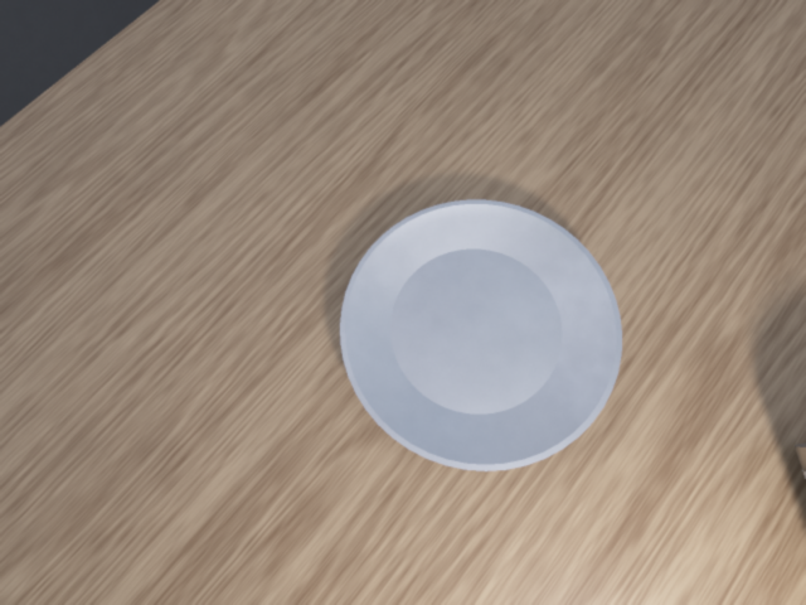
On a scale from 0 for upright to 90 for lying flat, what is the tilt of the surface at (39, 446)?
90°

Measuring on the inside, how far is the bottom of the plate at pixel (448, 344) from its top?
1.6 cm

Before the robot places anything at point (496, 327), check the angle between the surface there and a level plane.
0°

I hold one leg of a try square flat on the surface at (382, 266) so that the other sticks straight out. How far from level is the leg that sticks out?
64°

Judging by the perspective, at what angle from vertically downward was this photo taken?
18°

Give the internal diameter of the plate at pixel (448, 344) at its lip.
19.6 cm

